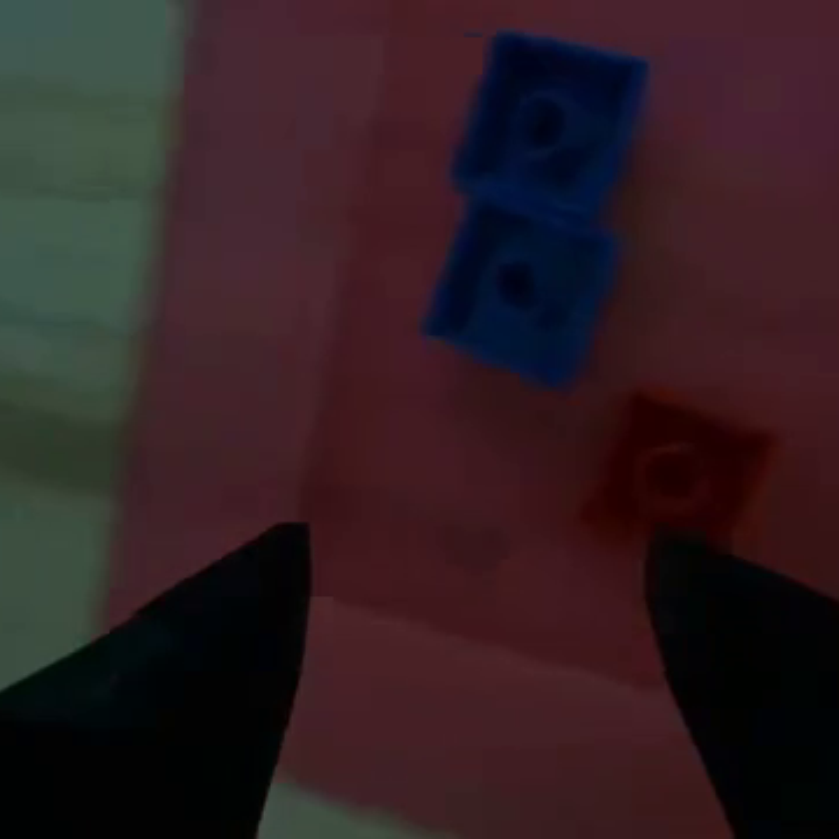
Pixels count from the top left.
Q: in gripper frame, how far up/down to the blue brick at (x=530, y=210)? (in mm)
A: up by 41 mm
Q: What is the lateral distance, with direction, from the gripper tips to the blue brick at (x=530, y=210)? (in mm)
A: right by 13 mm
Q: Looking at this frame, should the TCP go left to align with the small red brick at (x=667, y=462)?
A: no
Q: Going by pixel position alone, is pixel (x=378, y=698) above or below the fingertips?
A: below
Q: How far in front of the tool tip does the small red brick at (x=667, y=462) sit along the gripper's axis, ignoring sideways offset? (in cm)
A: 4.9 cm
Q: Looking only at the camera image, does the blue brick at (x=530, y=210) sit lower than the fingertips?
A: no
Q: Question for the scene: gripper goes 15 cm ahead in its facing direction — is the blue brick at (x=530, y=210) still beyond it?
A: no
